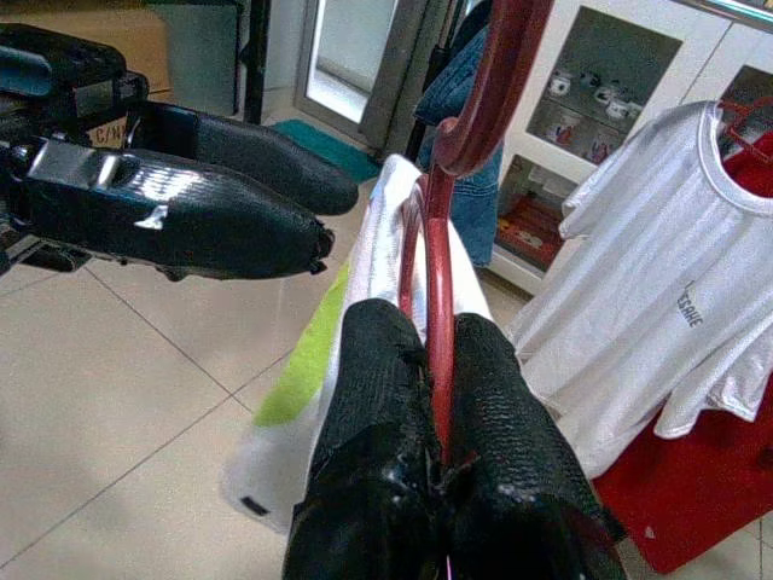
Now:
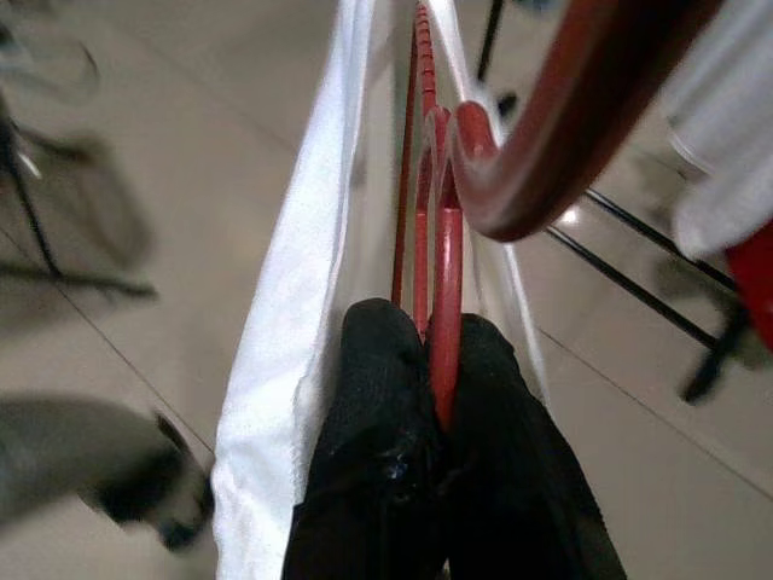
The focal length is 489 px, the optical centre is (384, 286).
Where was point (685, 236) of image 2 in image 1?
hidden
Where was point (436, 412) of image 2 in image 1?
on the gripper
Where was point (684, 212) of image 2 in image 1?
hidden
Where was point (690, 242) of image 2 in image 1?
hidden
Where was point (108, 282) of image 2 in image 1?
out of view
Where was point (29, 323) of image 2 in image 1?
out of view
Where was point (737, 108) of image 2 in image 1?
[579, 364]
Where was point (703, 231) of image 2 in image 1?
hidden
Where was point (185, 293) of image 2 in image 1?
[23, 524]
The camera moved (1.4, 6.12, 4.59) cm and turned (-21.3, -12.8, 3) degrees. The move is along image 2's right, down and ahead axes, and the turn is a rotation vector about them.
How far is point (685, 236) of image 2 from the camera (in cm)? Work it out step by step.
Match in image 1: hidden, so can't triangulate
Estimated depth ≈ 71.5 cm
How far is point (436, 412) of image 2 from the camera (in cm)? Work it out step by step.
Match in image 1: it moves with the camera, so can't triangulate
Estimated depth ≈ 6.6 cm
